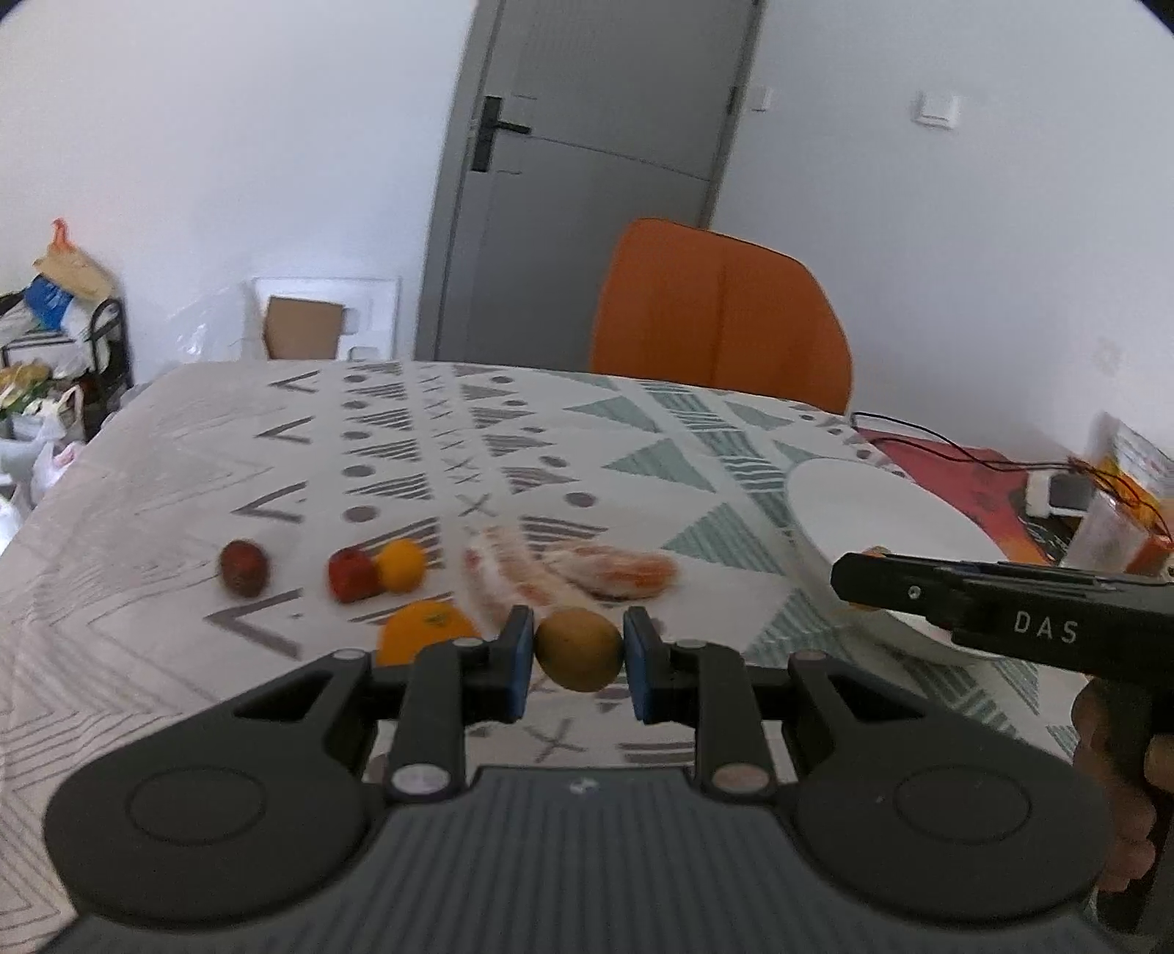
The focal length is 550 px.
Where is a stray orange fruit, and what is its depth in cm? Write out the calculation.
Pixel: (401, 561)
Edges: (394, 540), (410, 590)
Size in the image = sqrt((410 - 394)^2 + (590 - 540)^2) = 52 px
Real size: about 2.4 cm
Distance = focal length * real size / size in the image = 550 * 2.4 / 52 = 25.4 cm
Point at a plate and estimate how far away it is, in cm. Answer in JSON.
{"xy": [845, 505], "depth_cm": 36.8}
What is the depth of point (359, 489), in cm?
28.6
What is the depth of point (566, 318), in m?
1.68
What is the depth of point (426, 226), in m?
1.40
